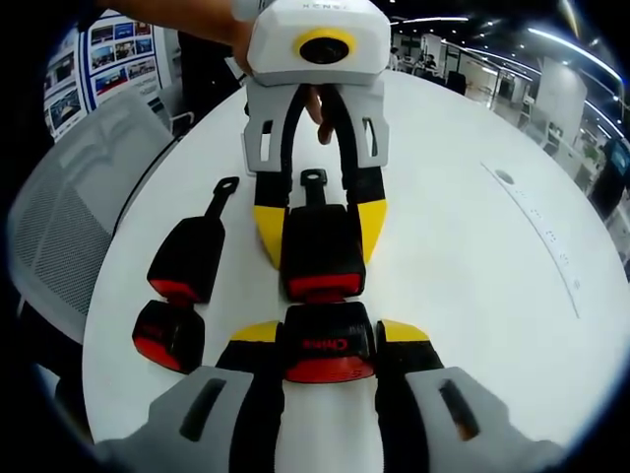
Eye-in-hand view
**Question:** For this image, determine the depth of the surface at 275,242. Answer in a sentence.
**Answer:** The camera is separated from the surface at 275,242 by 14.3 centimetres.

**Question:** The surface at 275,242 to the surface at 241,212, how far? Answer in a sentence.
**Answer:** A string stretched from the surface at 275,242 to the surface at 241,212 would measure 7.5 centimetres.

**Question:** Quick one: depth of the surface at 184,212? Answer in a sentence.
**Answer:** The depth of the surface at 184,212 is 20.1 centimetres.

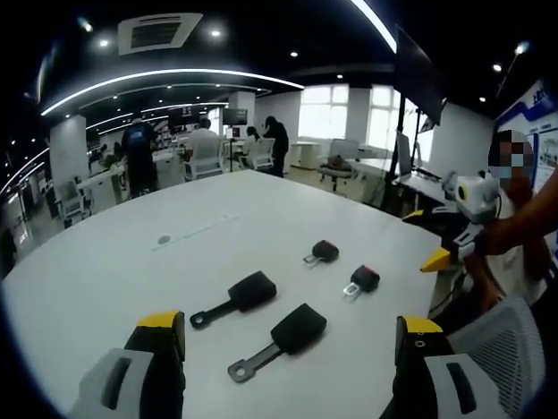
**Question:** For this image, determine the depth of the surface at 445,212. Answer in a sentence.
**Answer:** The camera is separated from the surface at 445,212 by 24.6 centimetres.

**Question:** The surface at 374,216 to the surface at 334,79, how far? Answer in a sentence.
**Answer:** A string stretched from the surface at 374,216 to the surface at 334,79 would measure 486.2 centimetres.

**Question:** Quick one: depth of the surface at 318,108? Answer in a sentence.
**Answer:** The depth of the surface at 318,108 is 465.5 centimetres.

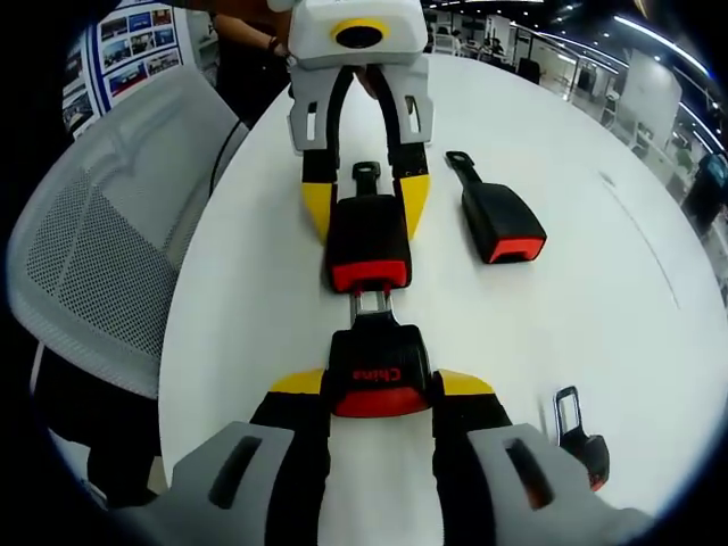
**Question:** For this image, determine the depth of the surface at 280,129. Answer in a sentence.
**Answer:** The camera is separated from the surface at 280,129 by 30.7 centimetres.

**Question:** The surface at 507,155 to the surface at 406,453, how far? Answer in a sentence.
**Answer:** A string stretched from the surface at 507,155 to the surface at 406,453 would measure 32.7 centimetres.

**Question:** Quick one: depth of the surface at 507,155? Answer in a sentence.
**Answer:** The depth of the surface at 507,155 is 25.0 centimetres.

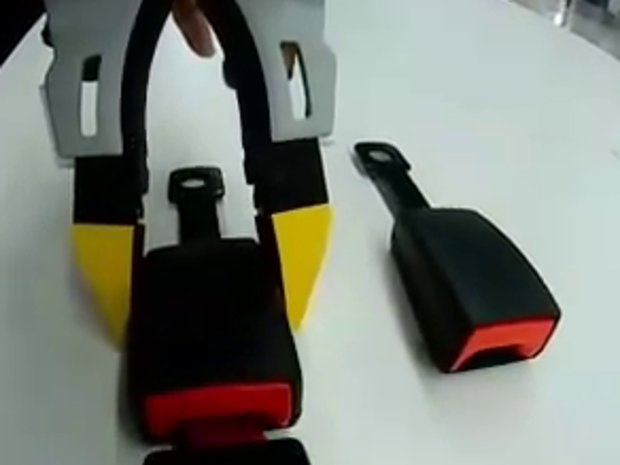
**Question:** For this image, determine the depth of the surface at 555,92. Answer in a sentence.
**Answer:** The camera is separated from the surface at 555,92 by 51.1 centimetres.

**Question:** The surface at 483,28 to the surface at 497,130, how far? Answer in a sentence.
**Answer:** A string stretched from the surface at 483,28 to the surface at 497,130 would measure 44.6 centimetres.

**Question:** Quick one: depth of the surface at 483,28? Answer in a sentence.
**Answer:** The depth of the surface at 483,28 is 69.2 centimetres.

